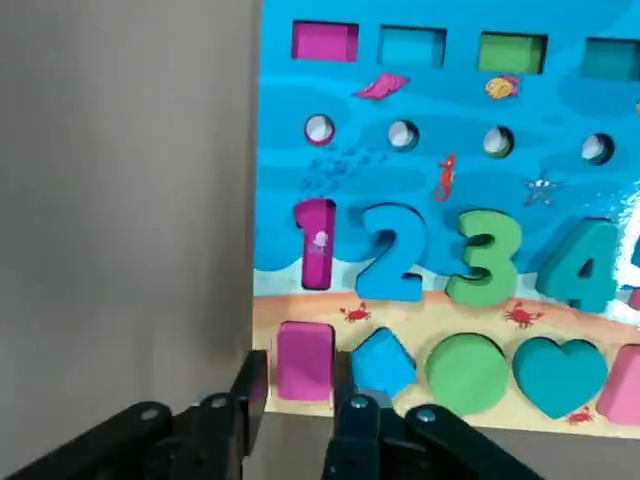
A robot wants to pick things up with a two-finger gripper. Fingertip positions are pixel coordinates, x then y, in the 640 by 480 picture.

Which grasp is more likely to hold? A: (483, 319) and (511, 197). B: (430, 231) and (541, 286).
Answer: A

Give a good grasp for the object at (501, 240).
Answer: [[470, 318], [502, 196]]

